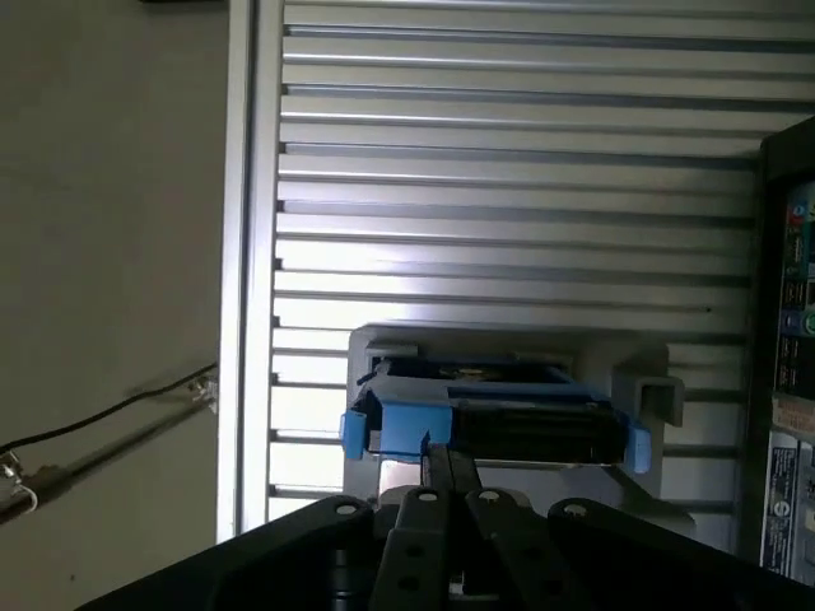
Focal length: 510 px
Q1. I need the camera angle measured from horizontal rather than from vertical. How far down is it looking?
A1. 88 deg

